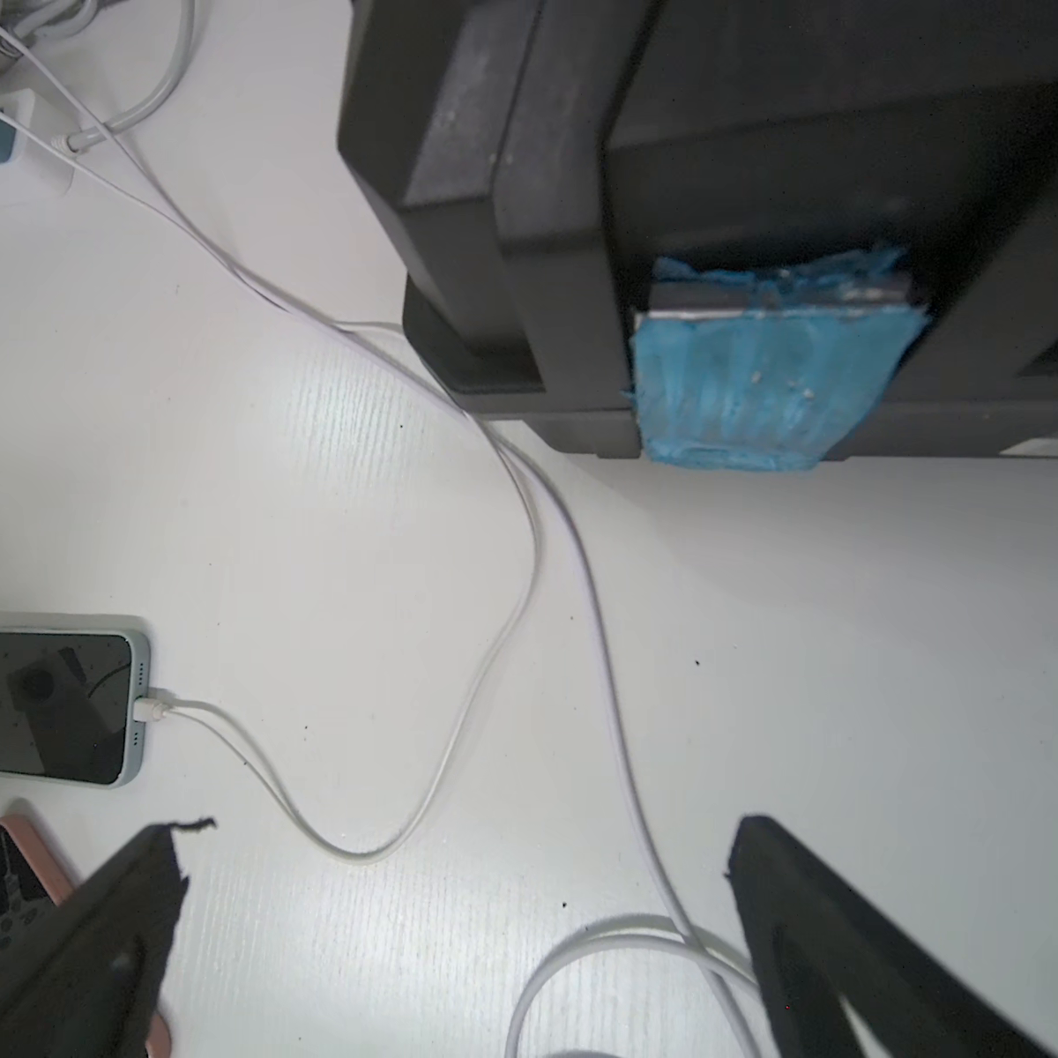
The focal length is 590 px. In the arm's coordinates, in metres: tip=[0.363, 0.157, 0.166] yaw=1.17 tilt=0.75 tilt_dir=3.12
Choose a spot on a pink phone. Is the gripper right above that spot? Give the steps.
Pink phone: at (11, 887)
Where the gripper would land: (579, 746)
Gap right in the image ≈ -0.296 m
Gap up in the image ≈ -0.080 m
Image right, in the arm's axes = (cos(yaw), sin(yaw)) = (cos(1.17), sin(1.17)) = (0.390, 0.921)
Image up, in the arm's axes = (-sin(yaw), cos(yaw)) = (-0.921, 0.390)
Move = gap right * image right + gap up * image up = -0.296 * (0.390, 0.921) + (-0.080) * (-0.921, 0.390) = (-0.042, -0.304) m
New position = tip + move = (0.363, 0.157) + (-0.042, -0.304) = (0.321, -0.147) m
Length of the move = sqrt((-0.042)^2 + (-0.304)^2) = 0.307 m
Lined up (within 0.02 m)? 0.307 >= 0.02, so no
